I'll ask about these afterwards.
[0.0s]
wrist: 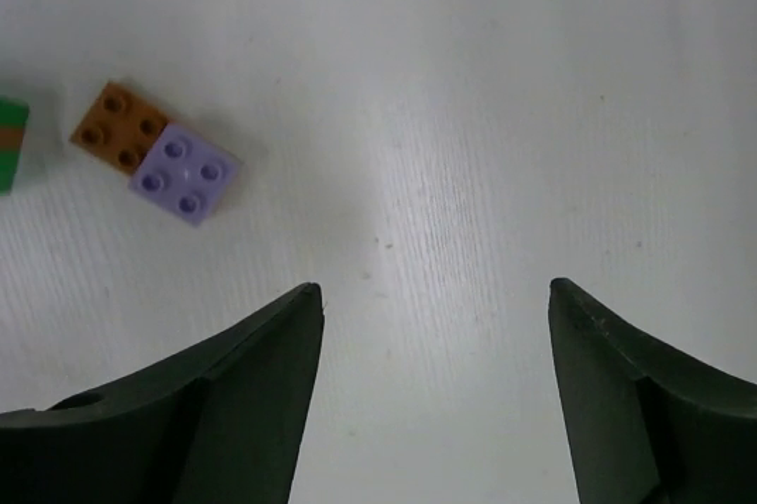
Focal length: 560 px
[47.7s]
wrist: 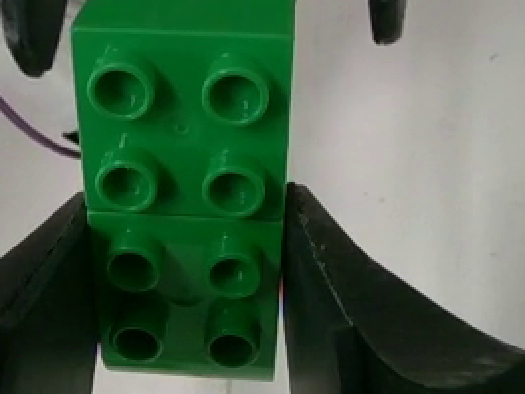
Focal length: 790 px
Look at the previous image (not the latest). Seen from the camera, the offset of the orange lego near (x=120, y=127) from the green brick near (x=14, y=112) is 3.7cm right, 0.5cm down and 1.1cm forward.
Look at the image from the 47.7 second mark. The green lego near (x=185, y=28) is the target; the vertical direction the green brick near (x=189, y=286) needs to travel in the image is up.
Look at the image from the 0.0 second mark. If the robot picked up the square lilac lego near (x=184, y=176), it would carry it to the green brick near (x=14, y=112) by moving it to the left in the frame.
